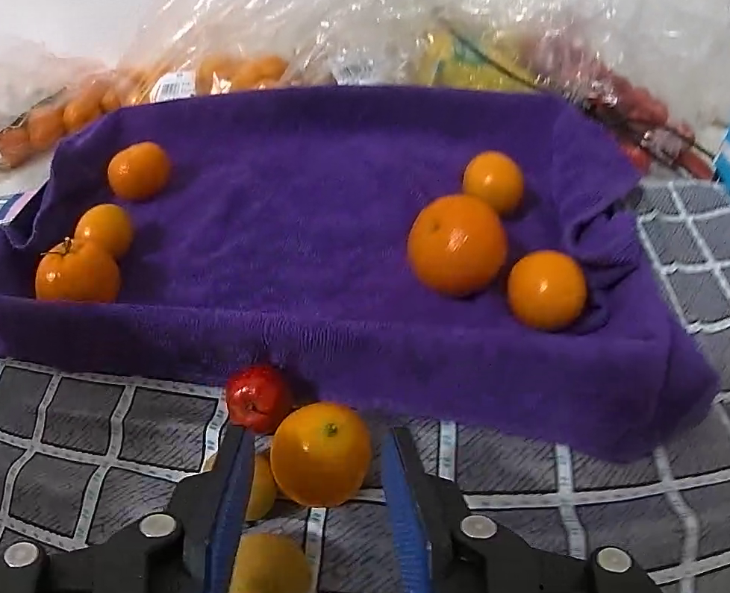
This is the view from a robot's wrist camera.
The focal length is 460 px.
distant one of point (607,371), point (491,562): point (607,371)
3D dist point (372,84) to point (142,306) (mm): 212
point (244,400) to point (607,371) dist (mm): 122
point (109,310) z distance from camera (mm): 156
further back: point (244,400) or point (435,171): point (435,171)
